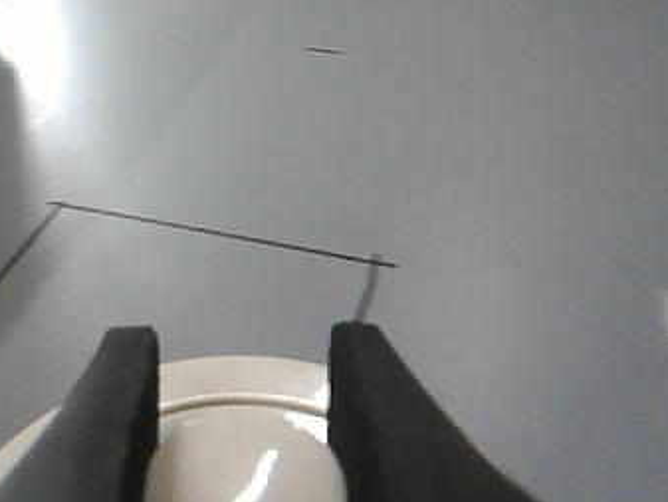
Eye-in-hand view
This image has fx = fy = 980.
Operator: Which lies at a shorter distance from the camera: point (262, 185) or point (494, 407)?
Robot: Closer: point (494, 407)
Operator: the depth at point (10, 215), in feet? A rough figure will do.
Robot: 6 feet from the camera.
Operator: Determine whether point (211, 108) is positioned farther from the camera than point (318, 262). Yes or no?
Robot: Yes.
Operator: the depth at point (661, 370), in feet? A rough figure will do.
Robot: Somewhere near 5 feet.
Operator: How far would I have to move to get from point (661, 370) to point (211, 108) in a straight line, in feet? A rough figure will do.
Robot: ~3 feet
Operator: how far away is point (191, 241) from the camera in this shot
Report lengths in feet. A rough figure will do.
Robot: I'd say 6 feet.
